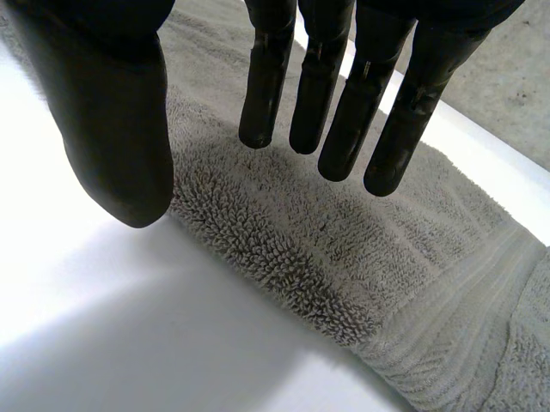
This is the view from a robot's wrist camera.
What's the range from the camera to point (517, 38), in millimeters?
Roughly 571 mm.
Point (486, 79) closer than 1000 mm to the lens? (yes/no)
yes
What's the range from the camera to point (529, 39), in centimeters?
Somewhere near 56.1 cm.
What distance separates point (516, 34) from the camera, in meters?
0.570 m or so.
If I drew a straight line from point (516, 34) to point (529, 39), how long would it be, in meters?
~0.022 m
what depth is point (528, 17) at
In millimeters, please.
Depth: 555 mm.
